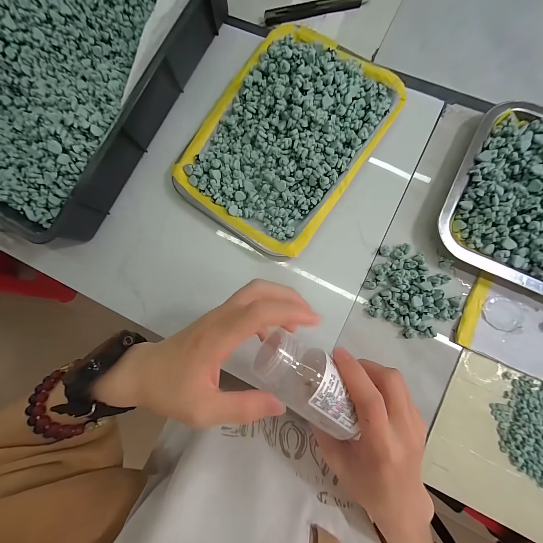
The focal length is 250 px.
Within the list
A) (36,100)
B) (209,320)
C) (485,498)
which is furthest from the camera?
(36,100)

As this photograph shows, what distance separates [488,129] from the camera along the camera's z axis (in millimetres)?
274

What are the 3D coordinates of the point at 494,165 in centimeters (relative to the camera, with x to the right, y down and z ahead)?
(23.4, -11.1, 25.8)

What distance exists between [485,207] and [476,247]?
0.042 m

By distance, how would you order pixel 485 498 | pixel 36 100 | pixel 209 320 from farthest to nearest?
pixel 36 100, pixel 485 498, pixel 209 320

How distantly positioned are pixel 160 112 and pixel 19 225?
0.661ft

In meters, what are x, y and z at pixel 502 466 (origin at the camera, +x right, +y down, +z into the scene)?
(0.236, 0.199, 0.252)

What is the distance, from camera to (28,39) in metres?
0.311

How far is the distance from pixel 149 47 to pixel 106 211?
0.607ft

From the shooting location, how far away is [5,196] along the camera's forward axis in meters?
0.282

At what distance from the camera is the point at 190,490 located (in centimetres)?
18.5

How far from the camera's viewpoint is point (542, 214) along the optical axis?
247mm

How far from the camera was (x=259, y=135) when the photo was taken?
281mm

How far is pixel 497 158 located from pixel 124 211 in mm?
434

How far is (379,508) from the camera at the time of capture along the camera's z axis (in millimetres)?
183

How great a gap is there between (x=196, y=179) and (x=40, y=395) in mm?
251

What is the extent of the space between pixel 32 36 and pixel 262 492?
1.862 feet

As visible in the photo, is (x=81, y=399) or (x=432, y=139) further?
(x=432, y=139)

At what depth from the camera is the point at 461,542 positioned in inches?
21.80

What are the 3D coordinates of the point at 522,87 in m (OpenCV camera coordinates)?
(0.299, -0.219, 0.294)

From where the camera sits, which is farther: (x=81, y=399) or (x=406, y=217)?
(x=406, y=217)

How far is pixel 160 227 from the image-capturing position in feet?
1.027

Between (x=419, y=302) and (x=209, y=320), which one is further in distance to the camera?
(x=419, y=302)
